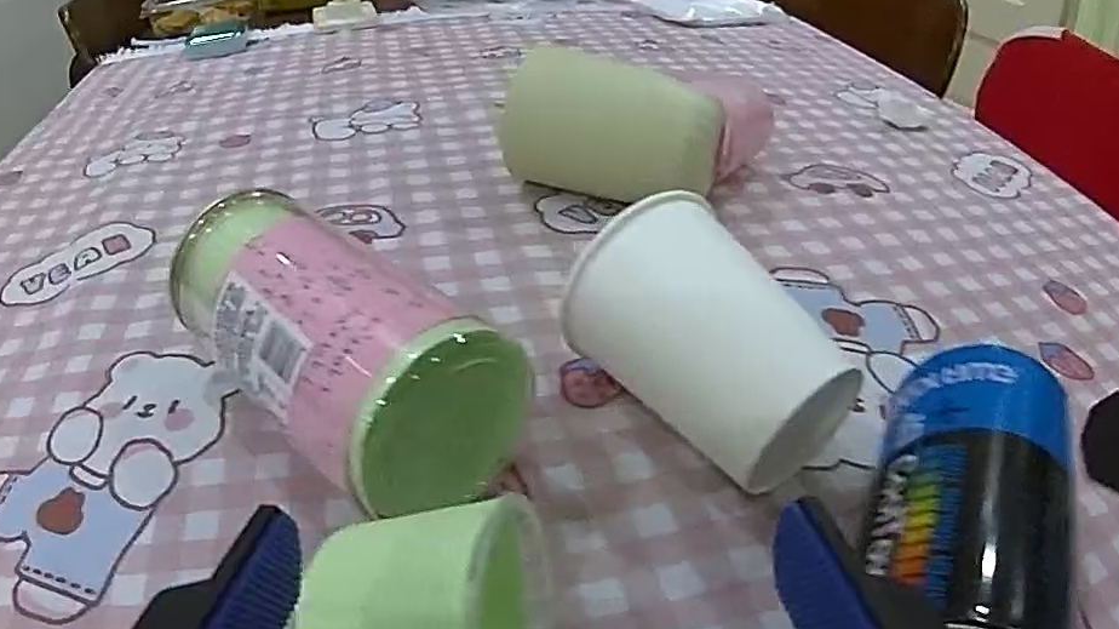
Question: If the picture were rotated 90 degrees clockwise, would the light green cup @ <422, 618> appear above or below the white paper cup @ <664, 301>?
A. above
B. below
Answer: A

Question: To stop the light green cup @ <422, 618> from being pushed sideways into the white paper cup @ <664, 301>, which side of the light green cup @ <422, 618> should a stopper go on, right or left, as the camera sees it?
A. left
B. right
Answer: B

